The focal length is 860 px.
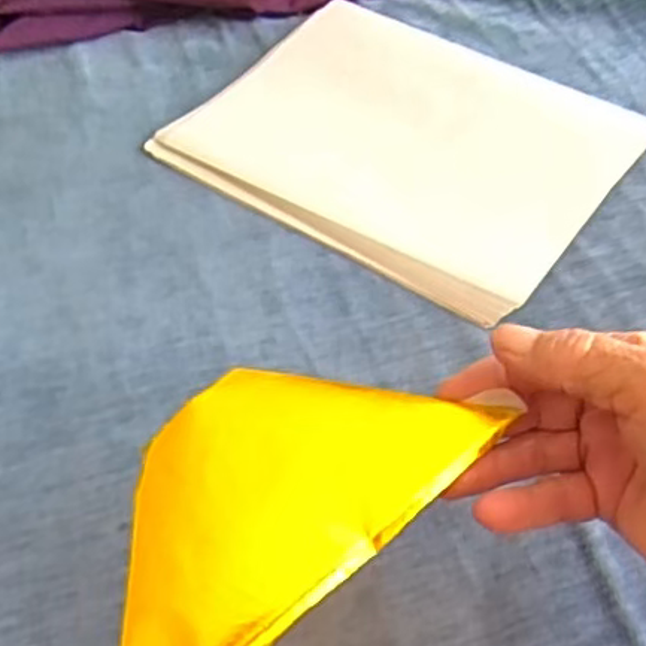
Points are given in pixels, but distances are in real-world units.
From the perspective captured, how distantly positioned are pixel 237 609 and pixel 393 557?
9.4cm

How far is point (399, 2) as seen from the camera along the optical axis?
25.24 inches

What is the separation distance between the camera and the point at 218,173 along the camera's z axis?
1.718 feet

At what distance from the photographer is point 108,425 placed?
0.408 m

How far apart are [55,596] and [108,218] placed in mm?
229

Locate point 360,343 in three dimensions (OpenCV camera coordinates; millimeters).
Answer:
(19, 11, 439)

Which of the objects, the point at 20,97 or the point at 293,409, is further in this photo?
the point at 20,97

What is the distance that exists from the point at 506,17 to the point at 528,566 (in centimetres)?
42.2

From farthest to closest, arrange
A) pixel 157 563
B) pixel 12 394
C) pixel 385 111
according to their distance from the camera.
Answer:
pixel 385 111
pixel 12 394
pixel 157 563

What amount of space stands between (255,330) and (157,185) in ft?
0.436

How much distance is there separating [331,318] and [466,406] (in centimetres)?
14.4

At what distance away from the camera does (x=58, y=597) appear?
354mm

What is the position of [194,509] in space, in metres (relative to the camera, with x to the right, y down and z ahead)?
(-0.043, 0.063, 0.291)

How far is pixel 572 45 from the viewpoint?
1.965ft

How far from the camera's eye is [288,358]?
434 mm

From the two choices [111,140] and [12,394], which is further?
[111,140]

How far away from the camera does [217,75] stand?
1.957 feet

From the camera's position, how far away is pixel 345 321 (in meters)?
0.448

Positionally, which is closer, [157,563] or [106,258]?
[157,563]

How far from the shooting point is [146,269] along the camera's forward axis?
1.568 ft

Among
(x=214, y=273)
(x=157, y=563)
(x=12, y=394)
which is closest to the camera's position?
(x=157, y=563)

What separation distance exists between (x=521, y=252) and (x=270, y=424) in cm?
20.9

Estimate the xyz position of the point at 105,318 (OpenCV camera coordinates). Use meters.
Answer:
(-0.113, -0.002, 0.454)
